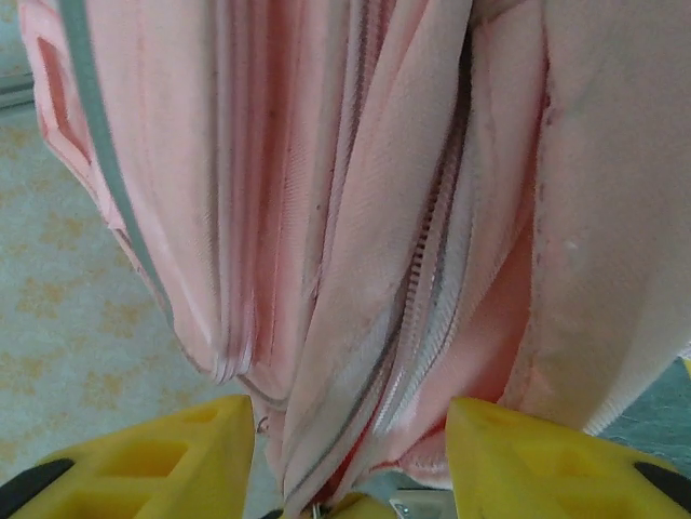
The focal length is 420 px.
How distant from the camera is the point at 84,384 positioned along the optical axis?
1.783 ft

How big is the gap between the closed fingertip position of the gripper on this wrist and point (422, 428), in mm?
24

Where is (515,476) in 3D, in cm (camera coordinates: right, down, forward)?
(2.4, 3.2, 6.0)

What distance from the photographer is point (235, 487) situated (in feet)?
0.259

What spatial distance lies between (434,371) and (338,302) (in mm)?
29

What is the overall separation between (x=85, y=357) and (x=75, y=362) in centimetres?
1.3

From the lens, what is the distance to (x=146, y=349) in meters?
0.589

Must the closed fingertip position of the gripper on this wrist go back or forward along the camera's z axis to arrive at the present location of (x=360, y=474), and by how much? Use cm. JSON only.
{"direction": "forward", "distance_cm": 2.5}

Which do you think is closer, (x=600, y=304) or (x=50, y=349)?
(x=600, y=304)

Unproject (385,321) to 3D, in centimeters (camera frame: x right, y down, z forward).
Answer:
(0.7, 1.3, 8.7)

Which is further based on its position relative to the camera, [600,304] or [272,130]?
[272,130]

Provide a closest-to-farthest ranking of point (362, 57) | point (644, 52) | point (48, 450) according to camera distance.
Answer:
point (644, 52), point (362, 57), point (48, 450)

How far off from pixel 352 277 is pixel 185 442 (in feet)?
0.137

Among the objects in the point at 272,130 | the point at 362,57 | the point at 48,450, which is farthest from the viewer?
the point at 48,450

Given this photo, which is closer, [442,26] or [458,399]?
[442,26]

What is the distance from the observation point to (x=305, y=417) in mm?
105

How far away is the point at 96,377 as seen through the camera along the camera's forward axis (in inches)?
21.73

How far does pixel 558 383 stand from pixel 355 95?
0.224 feet

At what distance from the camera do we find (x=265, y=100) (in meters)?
0.099

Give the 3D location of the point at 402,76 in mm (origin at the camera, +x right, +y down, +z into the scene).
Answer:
(9, -29, 69)

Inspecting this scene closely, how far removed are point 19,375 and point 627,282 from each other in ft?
2.124

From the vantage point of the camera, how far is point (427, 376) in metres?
0.098

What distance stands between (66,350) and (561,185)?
0.636m

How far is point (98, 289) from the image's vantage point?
1.894 ft

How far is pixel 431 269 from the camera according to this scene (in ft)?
0.269

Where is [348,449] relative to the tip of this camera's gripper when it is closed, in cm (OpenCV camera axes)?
(-0.1, 1.4, 1.3)

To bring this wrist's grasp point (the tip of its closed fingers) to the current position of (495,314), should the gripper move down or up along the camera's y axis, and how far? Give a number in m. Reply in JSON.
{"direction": "up", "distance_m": 0.023}
